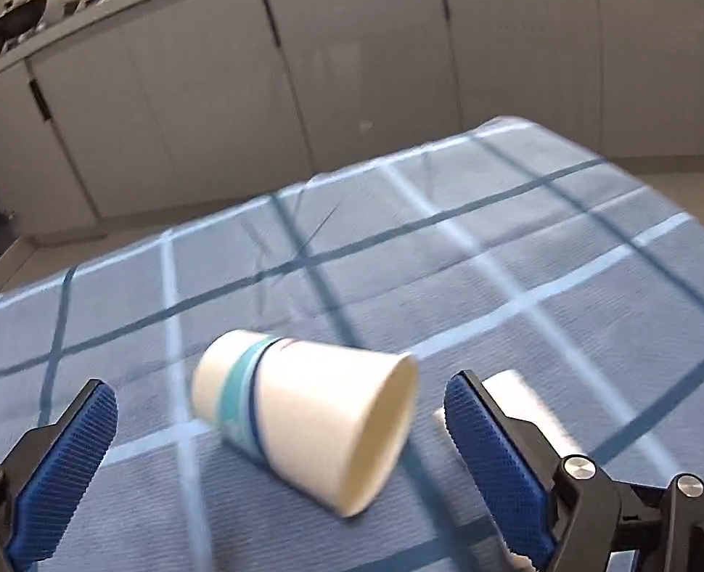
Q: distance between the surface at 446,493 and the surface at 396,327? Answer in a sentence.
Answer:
A straight line from the surface at 446,493 to the surface at 396,327 would be 10.6 centimetres long.
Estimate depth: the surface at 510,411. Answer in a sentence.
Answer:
Relative to the camera, the surface at 510,411 sits at a depth of 18.9 centimetres.
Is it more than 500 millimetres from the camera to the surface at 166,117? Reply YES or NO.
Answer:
YES
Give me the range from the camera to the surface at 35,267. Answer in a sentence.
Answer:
The depth of the surface at 35,267 is 144.7 centimetres.
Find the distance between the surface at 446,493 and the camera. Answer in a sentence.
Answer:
Looking through the camera, the surface at 446,493 is about 18.5 centimetres away.
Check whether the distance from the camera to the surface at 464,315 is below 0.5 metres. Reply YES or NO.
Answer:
YES
